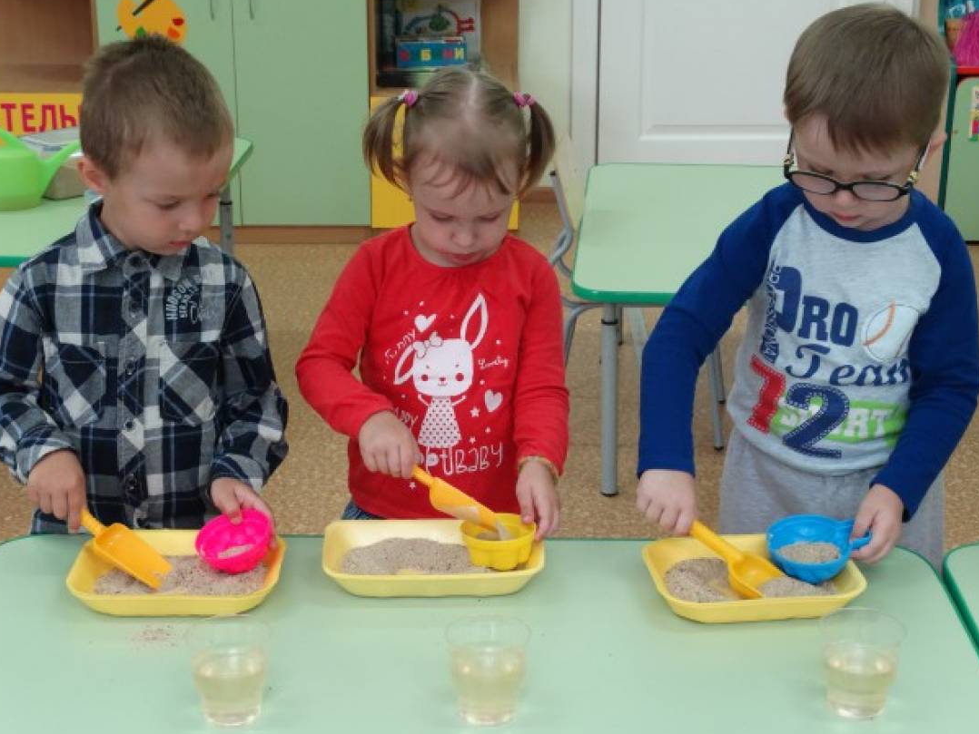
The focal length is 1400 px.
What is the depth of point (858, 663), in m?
1.13
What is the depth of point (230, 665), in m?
1.11
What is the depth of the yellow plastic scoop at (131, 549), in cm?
130.6
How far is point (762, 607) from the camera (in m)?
1.23
